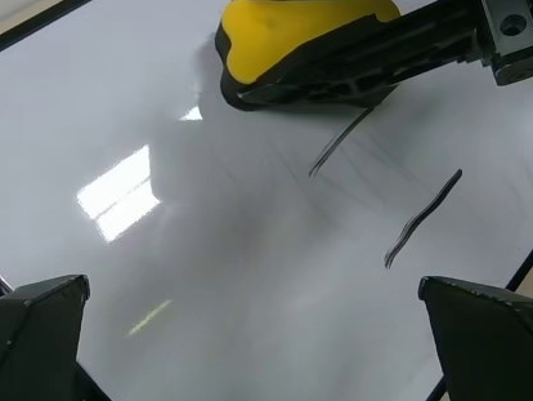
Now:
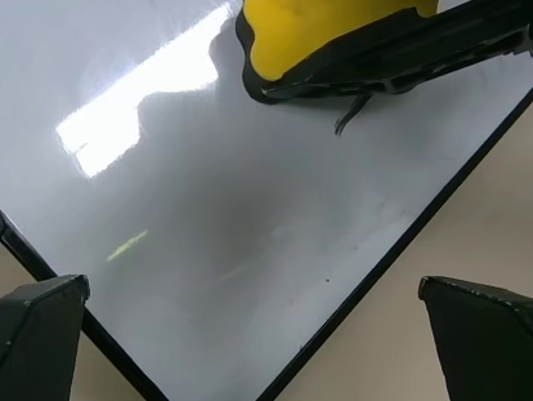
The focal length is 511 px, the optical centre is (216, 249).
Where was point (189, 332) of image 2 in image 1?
out of view
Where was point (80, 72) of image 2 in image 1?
[149, 230]
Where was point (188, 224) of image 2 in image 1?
[252, 369]
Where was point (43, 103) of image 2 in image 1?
[116, 262]
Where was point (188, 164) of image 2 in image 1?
[250, 309]
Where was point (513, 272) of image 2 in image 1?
out of view
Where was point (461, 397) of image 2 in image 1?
on the gripper
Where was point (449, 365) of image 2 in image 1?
on the gripper
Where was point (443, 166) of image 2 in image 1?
hidden
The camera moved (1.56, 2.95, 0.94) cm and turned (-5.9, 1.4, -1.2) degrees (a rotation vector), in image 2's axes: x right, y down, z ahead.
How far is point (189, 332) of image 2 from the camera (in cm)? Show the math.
Match in image 1: out of view, so can't triangulate
Depth ≈ 15.5 cm
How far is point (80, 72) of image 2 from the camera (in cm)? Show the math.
Match in image 1: (149, 230)
Lens distortion: small
Without the rotation = (149, 230) rotated by (5.9, -1.4, 1.2) degrees = (137, 175)
Disparity in y = 175 − 72 = 103 px
Pixels from centre = 175 − 249 = -74 px
Depth = (focal length × move down − pixels from centre × move ahead) ÷ disparity = (511 × 2.95 − (-74) × 0.94) ÷ 103 = (1507.45 − (-69.56)) ÷ 103 = 1577.01 ÷ 103 = 15.3 cm
